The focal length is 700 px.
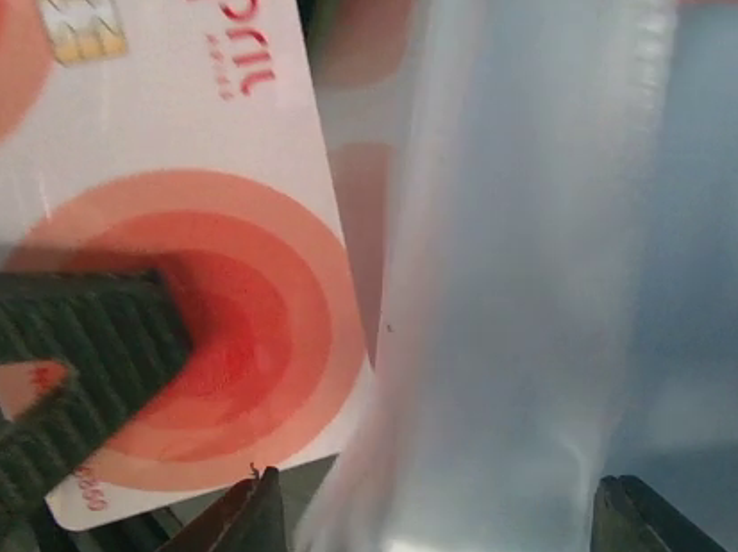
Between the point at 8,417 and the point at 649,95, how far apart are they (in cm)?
10.2

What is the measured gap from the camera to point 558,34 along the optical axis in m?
0.10

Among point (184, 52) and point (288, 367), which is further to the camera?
point (288, 367)

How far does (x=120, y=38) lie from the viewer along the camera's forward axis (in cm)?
9.1

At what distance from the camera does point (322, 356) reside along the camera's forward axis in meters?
0.12

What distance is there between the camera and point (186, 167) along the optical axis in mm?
99

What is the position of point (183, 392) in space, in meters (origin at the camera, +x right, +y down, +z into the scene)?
(-0.029, 0.018, 0.111)

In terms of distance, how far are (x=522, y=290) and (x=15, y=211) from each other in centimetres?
7.2

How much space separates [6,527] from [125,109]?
0.200 ft

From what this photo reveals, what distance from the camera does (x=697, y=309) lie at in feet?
0.30

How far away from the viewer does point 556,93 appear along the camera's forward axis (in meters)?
0.10

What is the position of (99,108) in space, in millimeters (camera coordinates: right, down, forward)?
(-35, -22, 94)

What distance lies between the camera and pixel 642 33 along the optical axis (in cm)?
9.3

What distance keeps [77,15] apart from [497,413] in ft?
0.27

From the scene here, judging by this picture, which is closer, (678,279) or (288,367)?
(678,279)

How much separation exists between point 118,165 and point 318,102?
2.20 inches

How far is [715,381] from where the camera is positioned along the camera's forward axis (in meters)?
0.09

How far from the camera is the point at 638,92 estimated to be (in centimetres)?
9.4

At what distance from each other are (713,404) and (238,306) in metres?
0.07

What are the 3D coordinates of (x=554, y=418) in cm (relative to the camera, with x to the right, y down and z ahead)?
(2.9, 2.2, 10.7)

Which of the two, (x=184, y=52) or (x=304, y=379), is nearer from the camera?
(x=184, y=52)
